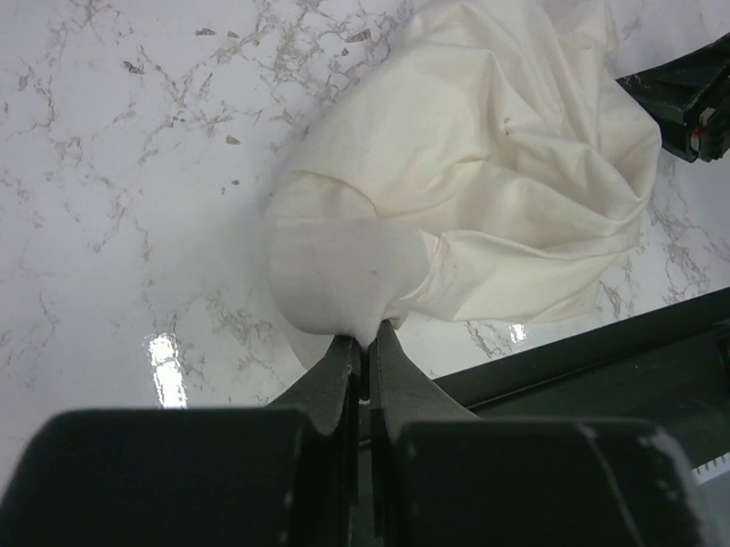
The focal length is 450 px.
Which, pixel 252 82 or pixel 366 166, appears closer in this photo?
pixel 366 166

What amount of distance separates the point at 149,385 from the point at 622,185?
370mm

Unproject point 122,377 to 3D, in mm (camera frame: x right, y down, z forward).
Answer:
(-166, 69, 297)

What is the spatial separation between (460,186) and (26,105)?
0.320m

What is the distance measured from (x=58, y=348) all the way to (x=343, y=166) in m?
0.225

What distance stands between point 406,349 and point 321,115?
0.663 ft

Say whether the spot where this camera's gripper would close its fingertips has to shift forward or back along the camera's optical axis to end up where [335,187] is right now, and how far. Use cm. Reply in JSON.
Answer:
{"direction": "forward", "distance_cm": 17.1}

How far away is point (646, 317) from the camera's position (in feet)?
1.402

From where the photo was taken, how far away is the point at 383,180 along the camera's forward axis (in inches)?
13.01

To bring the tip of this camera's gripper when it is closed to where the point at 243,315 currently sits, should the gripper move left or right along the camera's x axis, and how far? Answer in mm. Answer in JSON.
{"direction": "left", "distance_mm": 91}

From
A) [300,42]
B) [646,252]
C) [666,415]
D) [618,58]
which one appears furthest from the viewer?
[618,58]

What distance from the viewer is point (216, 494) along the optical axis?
0.103 feet

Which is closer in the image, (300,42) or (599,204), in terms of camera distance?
(599,204)

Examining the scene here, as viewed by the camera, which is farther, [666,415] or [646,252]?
[646,252]

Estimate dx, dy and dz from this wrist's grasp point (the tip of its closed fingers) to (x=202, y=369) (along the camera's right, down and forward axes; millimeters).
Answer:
(-116, 48, 162)

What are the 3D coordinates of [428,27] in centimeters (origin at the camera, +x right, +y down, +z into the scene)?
(4.6, -19.8, 35.5)

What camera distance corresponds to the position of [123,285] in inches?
12.03

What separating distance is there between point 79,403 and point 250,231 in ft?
0.526

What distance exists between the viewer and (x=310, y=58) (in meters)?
0.370

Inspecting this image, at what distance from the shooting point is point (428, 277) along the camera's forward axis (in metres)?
0.283

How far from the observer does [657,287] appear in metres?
0.435

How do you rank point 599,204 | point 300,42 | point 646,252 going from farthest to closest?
point 646,252
point 300,42
point 599,204

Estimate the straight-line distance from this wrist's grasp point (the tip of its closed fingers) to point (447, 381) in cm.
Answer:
23.1

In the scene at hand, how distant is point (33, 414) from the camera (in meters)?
0.280

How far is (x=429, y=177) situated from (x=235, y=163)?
0.492ft

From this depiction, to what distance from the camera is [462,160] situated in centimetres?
36.0

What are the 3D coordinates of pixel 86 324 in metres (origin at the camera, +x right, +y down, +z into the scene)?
(-0.191, 0.033, 0.296)
